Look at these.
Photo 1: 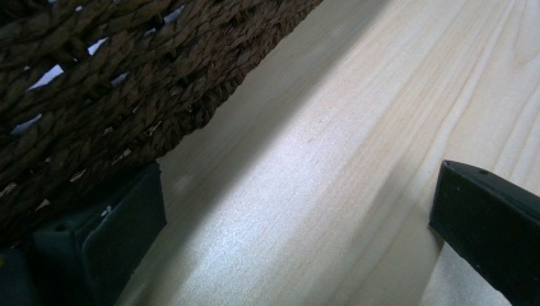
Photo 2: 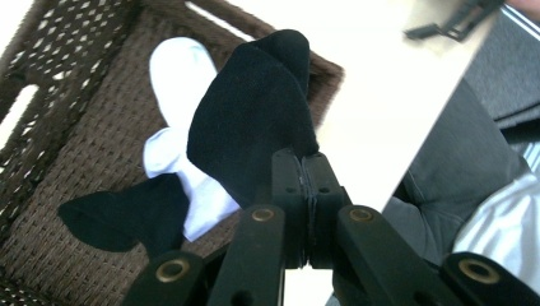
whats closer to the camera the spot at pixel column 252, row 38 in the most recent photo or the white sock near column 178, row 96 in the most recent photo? the spot at pixel column 252, row 38 in the most recent photo
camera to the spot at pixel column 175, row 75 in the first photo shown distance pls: roughly 3.5 inches
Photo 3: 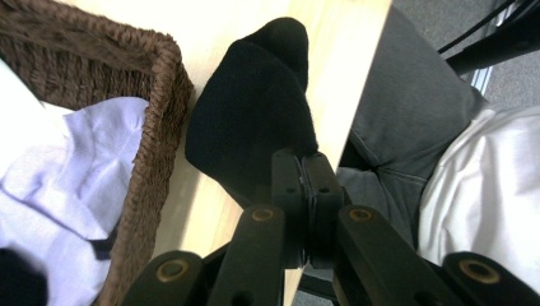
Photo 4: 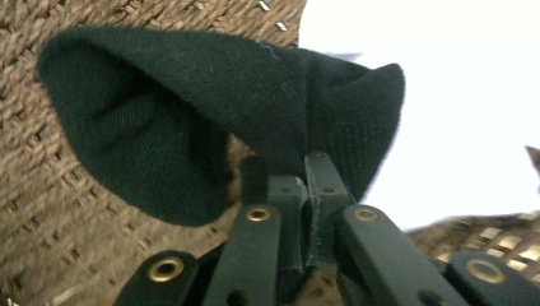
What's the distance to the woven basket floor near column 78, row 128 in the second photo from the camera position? roughly 13.4 inches
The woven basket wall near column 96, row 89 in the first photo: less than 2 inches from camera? no
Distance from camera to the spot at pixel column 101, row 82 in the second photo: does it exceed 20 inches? no
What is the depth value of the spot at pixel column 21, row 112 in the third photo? roughly 8.7 inches
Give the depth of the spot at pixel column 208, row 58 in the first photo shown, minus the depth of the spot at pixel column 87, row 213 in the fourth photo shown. -1.7 inches
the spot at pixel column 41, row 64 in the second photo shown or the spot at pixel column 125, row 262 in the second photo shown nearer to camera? the spot at pixel column 41, row 64 in the second photo shown
